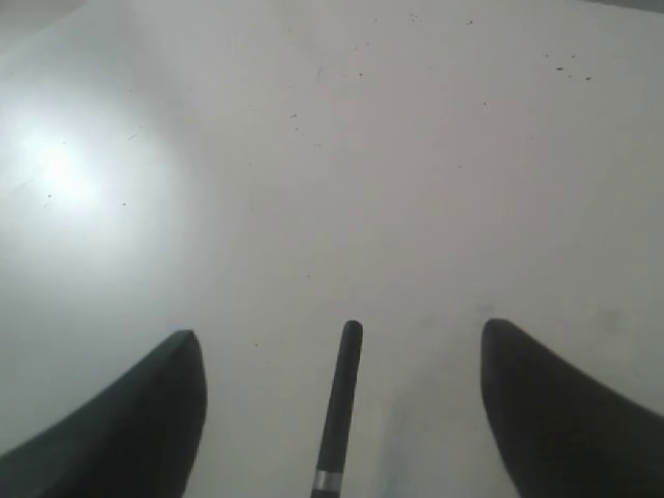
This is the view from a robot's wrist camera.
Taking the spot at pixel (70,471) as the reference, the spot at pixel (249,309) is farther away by 0.21m.
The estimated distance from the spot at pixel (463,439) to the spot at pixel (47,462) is 0.17m.
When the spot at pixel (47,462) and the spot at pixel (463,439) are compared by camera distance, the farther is the spot at pixel (463,439).
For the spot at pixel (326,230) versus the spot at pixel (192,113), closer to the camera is the spot at pixel (326,230).
